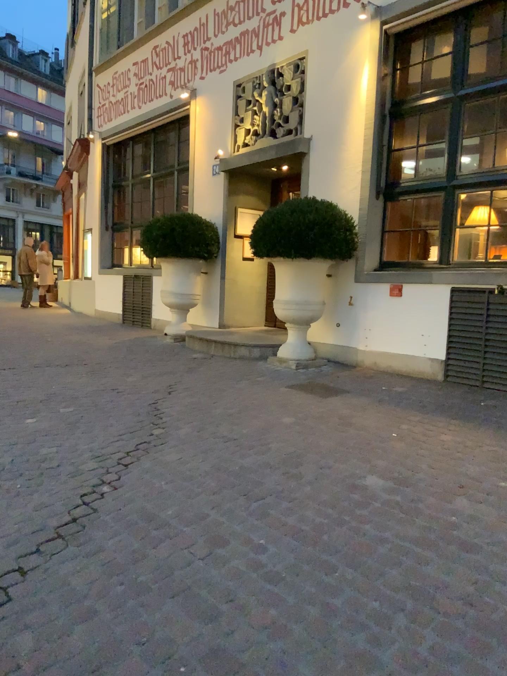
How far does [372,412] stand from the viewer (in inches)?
162

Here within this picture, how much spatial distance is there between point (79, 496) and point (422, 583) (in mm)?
1691

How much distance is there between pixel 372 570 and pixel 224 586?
56cm

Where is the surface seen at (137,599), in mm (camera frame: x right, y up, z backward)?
(-412, -963, -2008)

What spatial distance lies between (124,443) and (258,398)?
51.5 inches

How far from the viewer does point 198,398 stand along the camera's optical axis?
4539 millimetres

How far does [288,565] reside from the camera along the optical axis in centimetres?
217

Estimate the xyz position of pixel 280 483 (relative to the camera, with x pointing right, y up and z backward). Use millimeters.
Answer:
(143, -796, -2924)

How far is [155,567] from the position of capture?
7.21 ft

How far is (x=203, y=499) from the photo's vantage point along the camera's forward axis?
2.77 m

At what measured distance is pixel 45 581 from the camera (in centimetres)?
214

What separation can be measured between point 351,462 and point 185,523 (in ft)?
3.55

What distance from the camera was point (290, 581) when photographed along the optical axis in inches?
81.6

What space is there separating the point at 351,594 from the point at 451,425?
2.06 m

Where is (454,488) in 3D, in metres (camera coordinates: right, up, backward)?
(1.00, -0.79, -2.79)

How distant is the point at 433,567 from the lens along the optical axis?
2.13 m

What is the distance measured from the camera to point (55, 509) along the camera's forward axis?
2.69 metres
